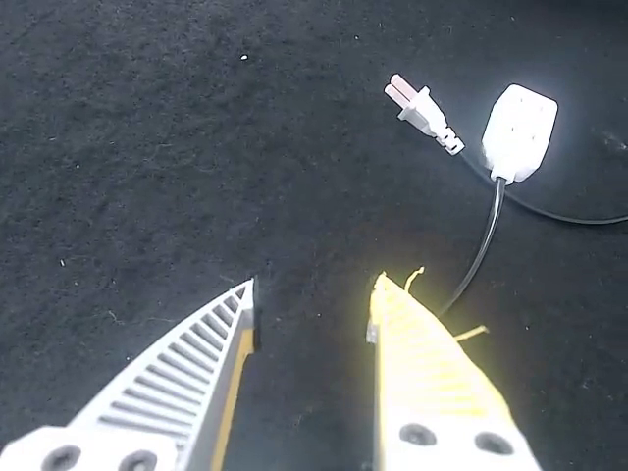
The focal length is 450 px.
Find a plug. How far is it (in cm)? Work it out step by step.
Location: (422, 112)
Edges: (411, 123), (438, 106)
Size in pixels = sqrt((438 - 411)^2 + (123 - 106)^2) = 32 px
Real size ≈ 1.7 cm
Depth = focal length * real size / size in pixels = 450 * 1.7 / 32 = 23.9 cm
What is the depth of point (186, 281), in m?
0.20
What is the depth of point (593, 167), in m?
0.27
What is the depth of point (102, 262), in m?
0.20
